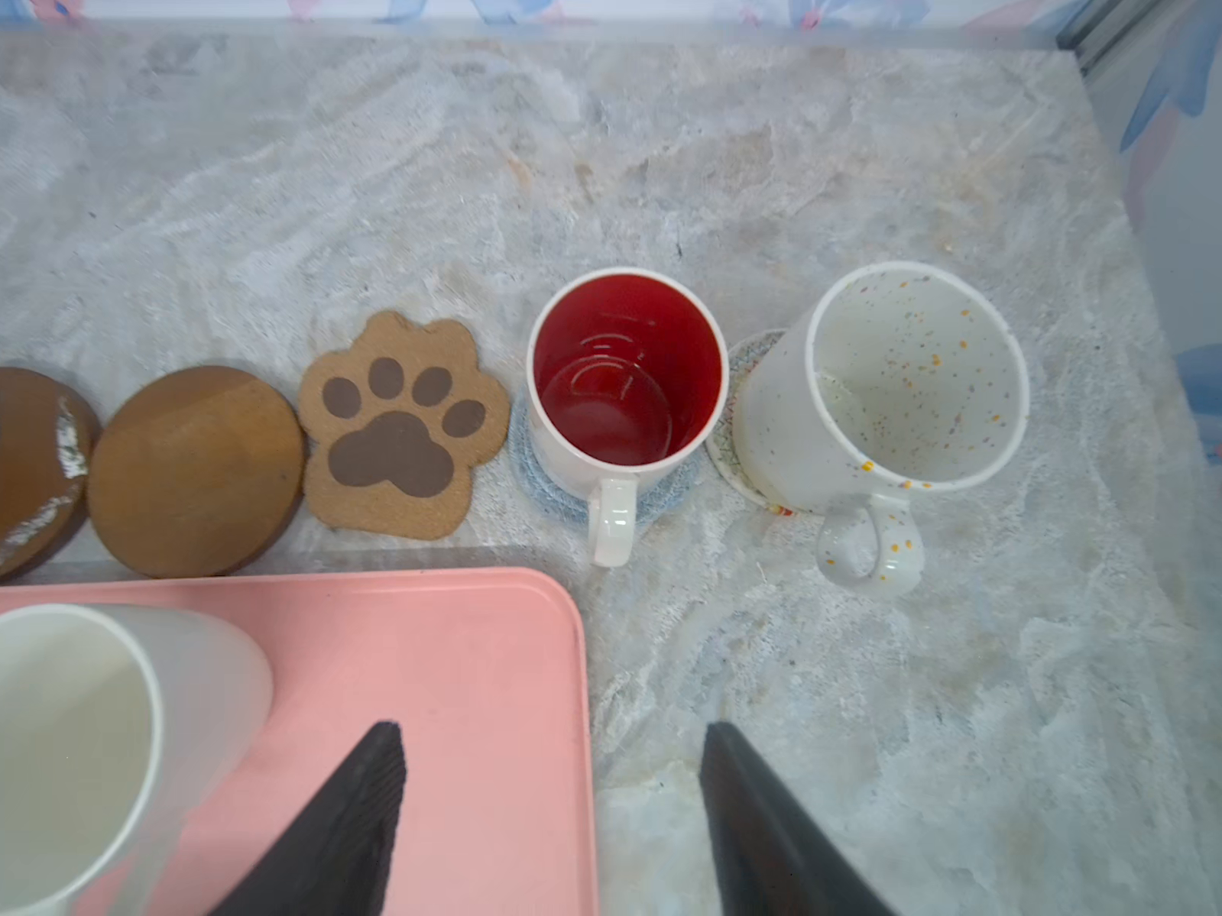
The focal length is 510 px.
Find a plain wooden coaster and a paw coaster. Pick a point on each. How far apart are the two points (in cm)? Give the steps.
Plain wooden coaster: at (196, 459), depth ≈ 27.3 cm
Paw coaster: at (405, 414), depth ≈ 28.8 cm
Gap in the image plane ≈ 10.8 cm
Depth gap = 28.8 − 27.3 = 1.5 cm
Total distance = √(gap in the image plane² + depth gap²) = √(10.8² + 1.5²) = 10.9 cm
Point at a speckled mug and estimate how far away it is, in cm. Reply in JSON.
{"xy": [884, 402], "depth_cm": 27.2}
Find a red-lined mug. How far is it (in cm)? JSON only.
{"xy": [629, 357], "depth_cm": 27.7}
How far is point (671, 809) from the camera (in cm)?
25.2
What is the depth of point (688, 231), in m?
0.33
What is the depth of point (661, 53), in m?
0.36
